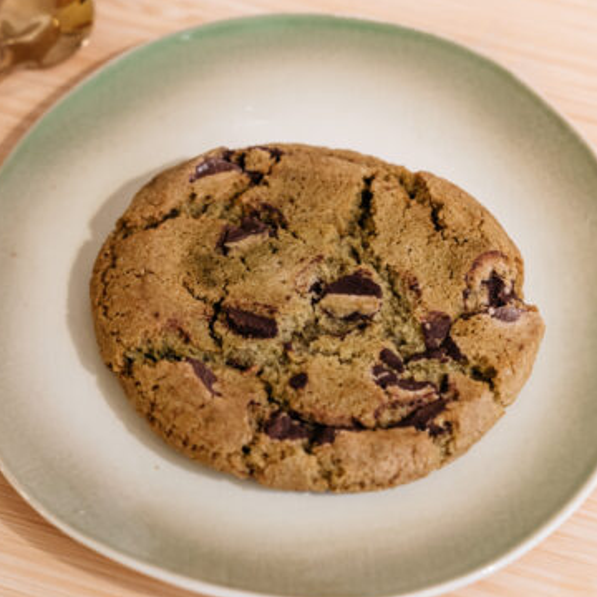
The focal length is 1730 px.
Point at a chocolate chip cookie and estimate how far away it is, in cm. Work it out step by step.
Location: (314, 317)
Endpoints: (92, 281), (536, 350)
Size in pixels = sqrt((536 - 92)^2 + (350 - 281)^2) = 449 px
Physical size ≈ 11.5 cm
Depth = focal length * physical size / size in pixels = 1730 * 11.5 / 449 = 44.3 cm
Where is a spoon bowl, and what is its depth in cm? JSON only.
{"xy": [42, 20], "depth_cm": 51.9}
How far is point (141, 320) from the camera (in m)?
0.438
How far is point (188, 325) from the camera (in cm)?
43.9
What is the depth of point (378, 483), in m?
0.418
